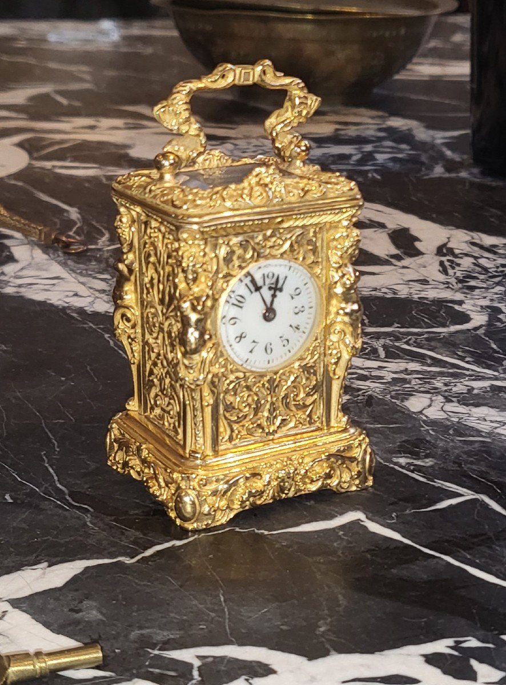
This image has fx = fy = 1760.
Seen from the camera, the white enamel dial near (269, 314) lies at a depth of 41 cm.
Looking through the camera, the ornate clock handle near (220, 81) is about 40 cm away.
The depth of the clock base plinth near (239, 470) is 41 cm.
The estimated distance from the clock base plinth near (239, 470) to the white enamel dial near (269, 314) is 4 cm.
